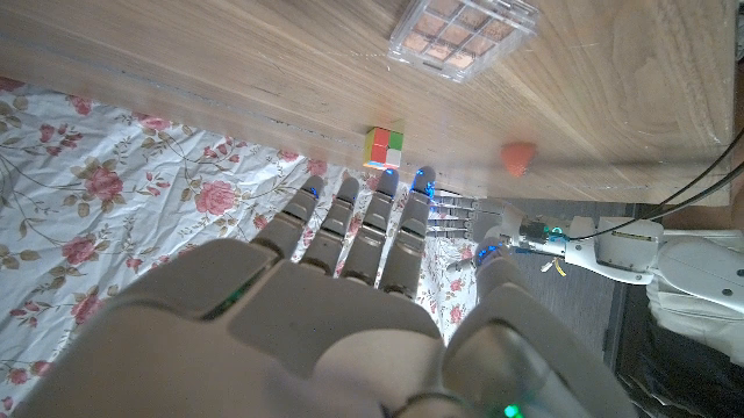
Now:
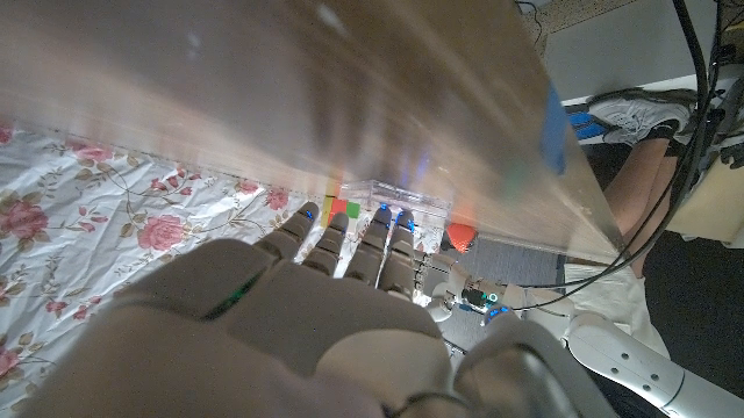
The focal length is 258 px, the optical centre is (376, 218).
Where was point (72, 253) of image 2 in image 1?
[143, 215]
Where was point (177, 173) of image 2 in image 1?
[225, 141]
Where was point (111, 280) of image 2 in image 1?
[175, 241]
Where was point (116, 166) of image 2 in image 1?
[174, 135]
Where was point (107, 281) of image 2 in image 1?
[173, 242]
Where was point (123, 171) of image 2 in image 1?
[180, 139]
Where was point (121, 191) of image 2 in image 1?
[179, 158]
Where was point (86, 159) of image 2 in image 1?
[149, 129]
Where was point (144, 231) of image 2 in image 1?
[201, 196]
